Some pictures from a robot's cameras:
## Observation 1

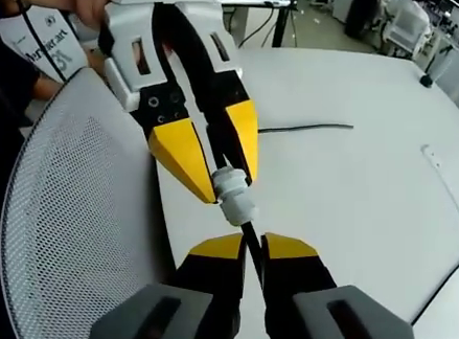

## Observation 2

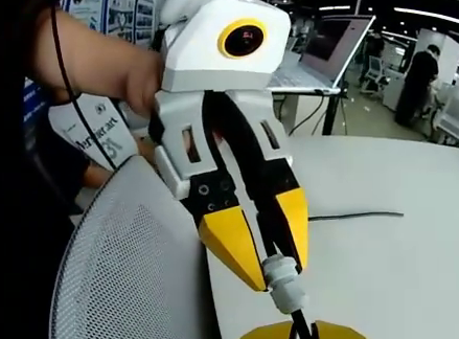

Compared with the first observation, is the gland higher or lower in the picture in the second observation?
lower
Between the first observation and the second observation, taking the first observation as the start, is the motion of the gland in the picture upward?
no
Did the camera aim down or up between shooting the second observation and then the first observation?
down
